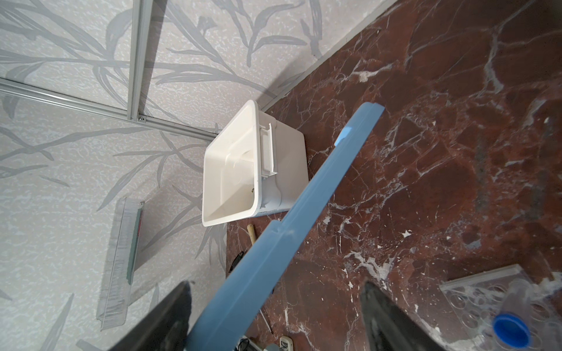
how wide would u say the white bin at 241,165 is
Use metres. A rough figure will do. approximately 0.24 m
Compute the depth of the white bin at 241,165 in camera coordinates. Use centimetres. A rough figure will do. approximately 68 cm
